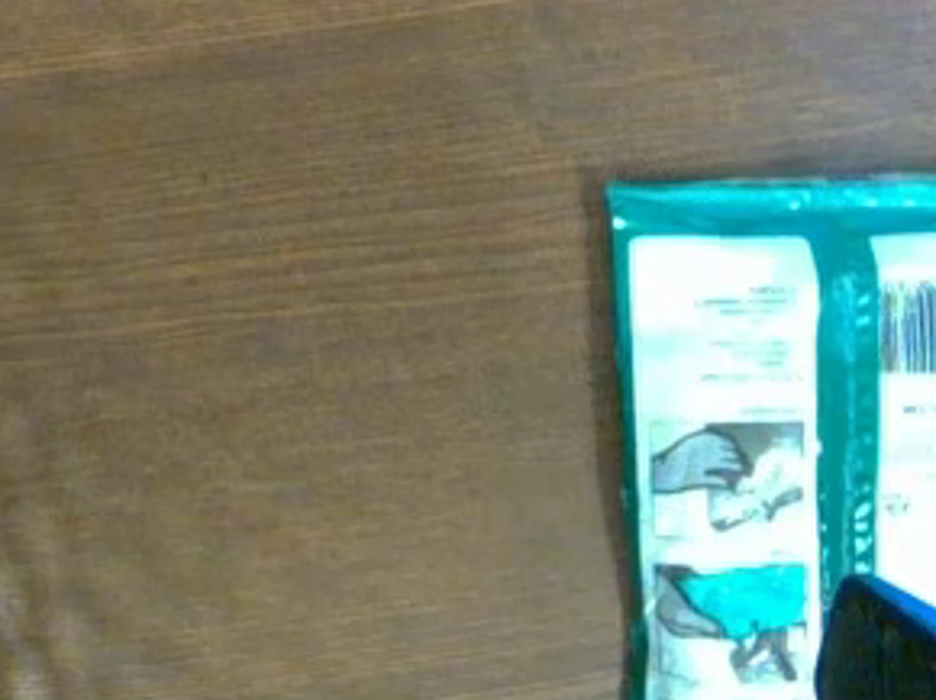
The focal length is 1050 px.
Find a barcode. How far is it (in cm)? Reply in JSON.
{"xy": [934, 346], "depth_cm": 34.6}
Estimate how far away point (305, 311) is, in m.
0.378
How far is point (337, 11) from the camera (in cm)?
38.2
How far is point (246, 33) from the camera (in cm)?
38.4
